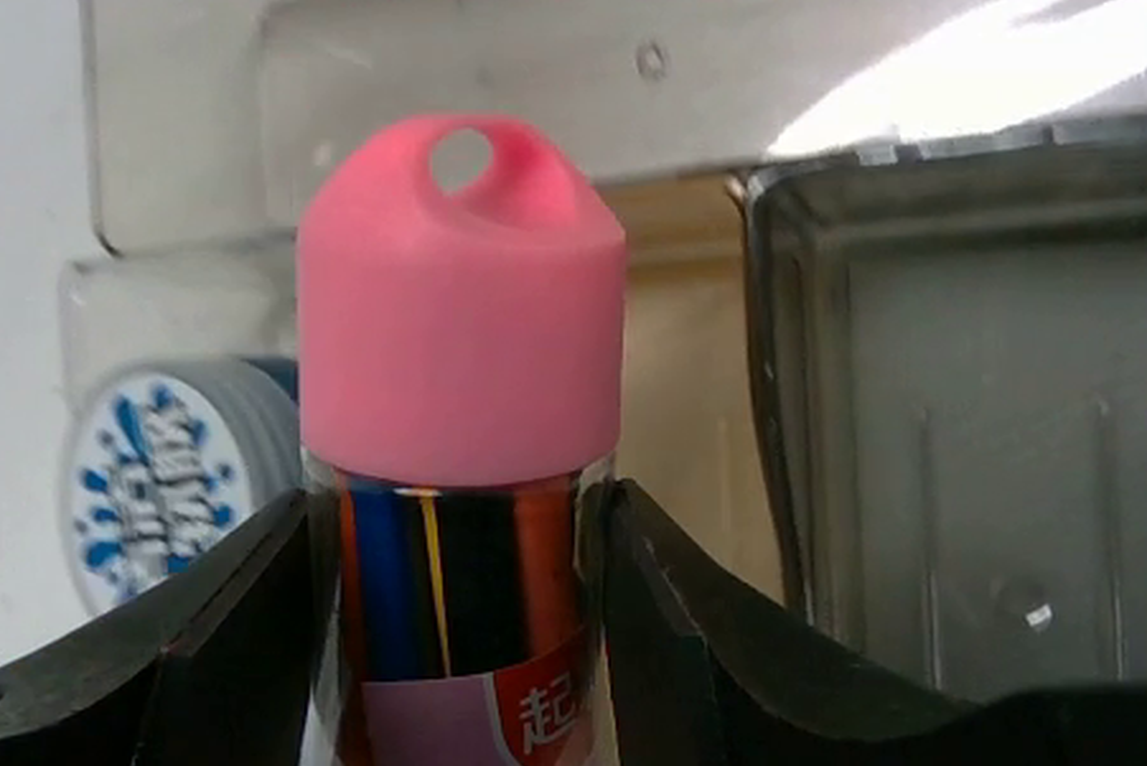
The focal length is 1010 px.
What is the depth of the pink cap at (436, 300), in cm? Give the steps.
True span ≈ 3.8 cm
Edge pixels: (301, 300), (624, 300)
Span in pixels = 624 − 301 = 323 px
Depth = focal length × true span ÷ span in pixels = 1010 × 3.8 ÷ 323 = 11.9 cm
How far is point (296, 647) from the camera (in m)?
0.123
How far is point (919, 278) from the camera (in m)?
0.202
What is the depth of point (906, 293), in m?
0.204
